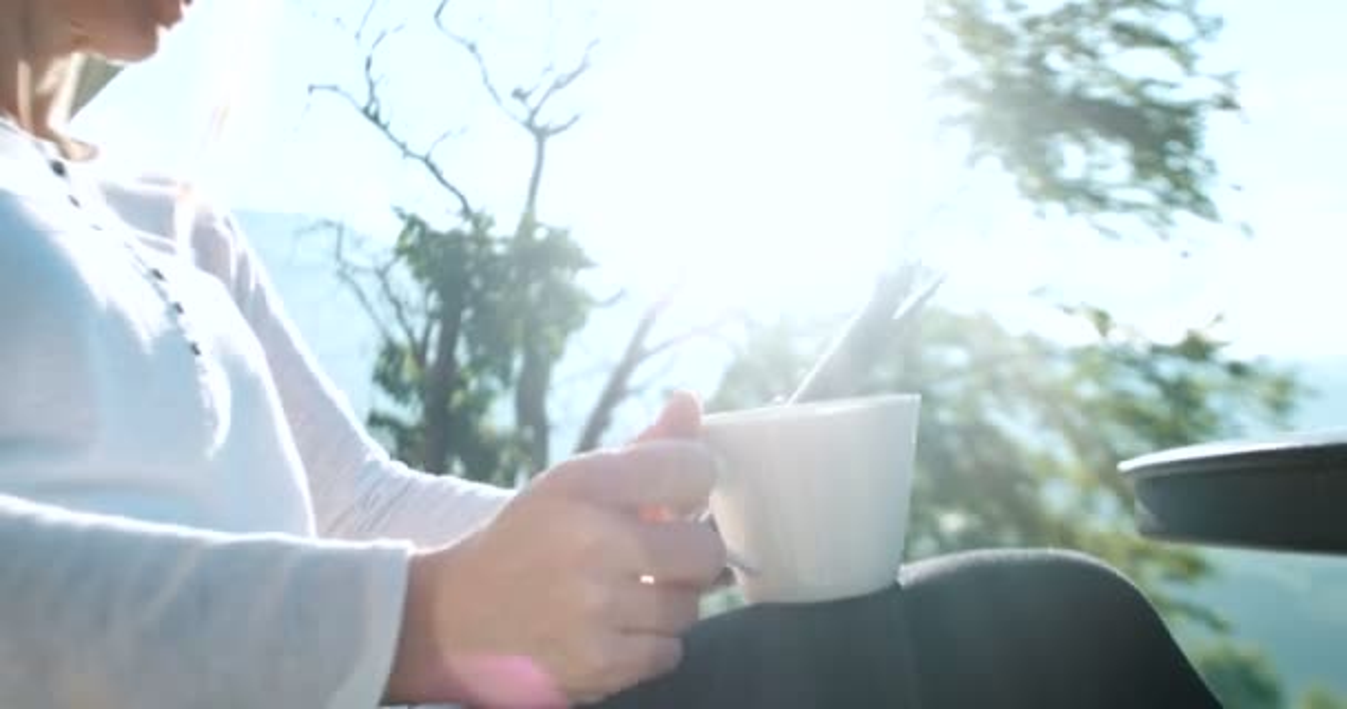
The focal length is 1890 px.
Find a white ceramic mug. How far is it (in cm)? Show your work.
Pixel: (816, 495)
Opposite edges: (743, 592), (893, 395)
Size in pixels = √((893 − 743)² + (592 − 395)²) = 248 px
Real size ≈ 10.5 cm
Distance from the camera = focal length × real size ÷ size in pixels = 1890 × 10.5 ÷ 248 = 80.0 cm
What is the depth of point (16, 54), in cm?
99.2
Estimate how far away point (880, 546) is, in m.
0.810
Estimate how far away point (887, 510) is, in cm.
81.0
